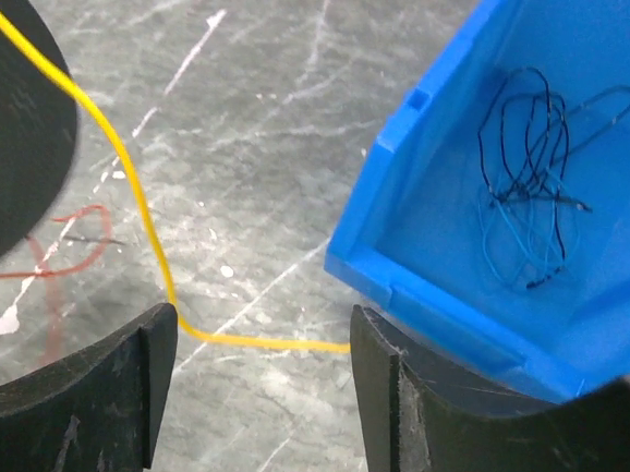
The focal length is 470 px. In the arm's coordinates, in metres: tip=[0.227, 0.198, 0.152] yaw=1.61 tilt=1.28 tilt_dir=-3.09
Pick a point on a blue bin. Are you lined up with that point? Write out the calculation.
Blue bin: at (604, 324)
Where the gripper would land if lowered straight down: (283, 389)
Offset right in the picture ≈ 0.167 m
Offset up in the picture ≈ 0.023 m
Picture right, in the arm's axes = (cos(yaw), sin(yaw)) = (cos(1.61), sin(1.61)) = (-0.039, 0.999)
Picture up, in the arm's axes = (-sin(yaw), cos(yaw)) = (-0.999, -0.039)
Move = offset right × picture right + offset up × picture up = 0.167 × (-0.039, 0.999) + 0.023 × (-0.999, -0.039) = (-0.029, 0.166) m
New position = tip + move = (0.227, 0.198) + (-0.029, 0.166) = (0.198, 0.364) m
Distance to move = √((-0.029)² + 0.166²) = 0.169 m
Lined up (within 0.02 m)? 0.169 ≥ 0.02, so no
